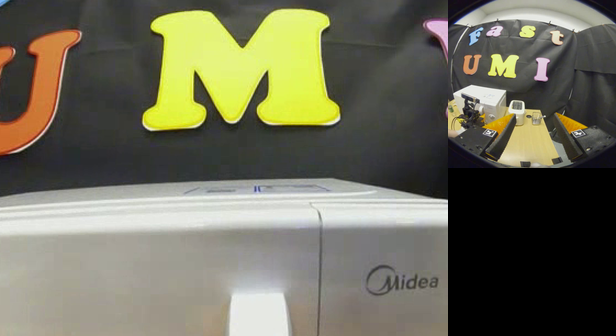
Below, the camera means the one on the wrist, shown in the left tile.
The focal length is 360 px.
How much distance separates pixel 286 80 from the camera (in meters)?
0.62

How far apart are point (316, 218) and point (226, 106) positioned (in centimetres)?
51.4

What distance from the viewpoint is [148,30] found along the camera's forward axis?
641 millimetres

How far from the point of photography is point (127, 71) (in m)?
0.63

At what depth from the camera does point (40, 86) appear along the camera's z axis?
0.62 metres

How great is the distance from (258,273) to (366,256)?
0.142 feet

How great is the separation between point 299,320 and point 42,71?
718mm

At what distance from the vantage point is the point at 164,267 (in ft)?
0.42

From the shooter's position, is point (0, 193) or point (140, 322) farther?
point (0, 193)

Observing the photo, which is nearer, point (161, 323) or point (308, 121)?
point (161, 323)

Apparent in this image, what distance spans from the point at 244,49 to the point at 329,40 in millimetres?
163

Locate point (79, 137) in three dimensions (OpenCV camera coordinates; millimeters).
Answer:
(-266, -75, 615)

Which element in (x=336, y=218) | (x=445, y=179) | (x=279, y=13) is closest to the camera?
(x=336, y=218)

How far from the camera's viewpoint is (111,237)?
13.1 cm

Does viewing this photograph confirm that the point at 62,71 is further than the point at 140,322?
Yes

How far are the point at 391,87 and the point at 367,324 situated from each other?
60.3 centimetres

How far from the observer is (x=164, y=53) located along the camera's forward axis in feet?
2.08

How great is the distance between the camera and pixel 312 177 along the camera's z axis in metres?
0.60

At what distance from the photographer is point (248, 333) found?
0.330 feet

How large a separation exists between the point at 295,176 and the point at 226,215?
0.48 metres

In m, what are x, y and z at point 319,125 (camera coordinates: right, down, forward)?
(0.165, -0.091, 0.608)

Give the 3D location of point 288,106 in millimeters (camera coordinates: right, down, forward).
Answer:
(110, -127, 615)

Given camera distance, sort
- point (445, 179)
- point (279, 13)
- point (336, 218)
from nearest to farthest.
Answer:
point (336, 218)
point (445, 179)
point (279, 13)
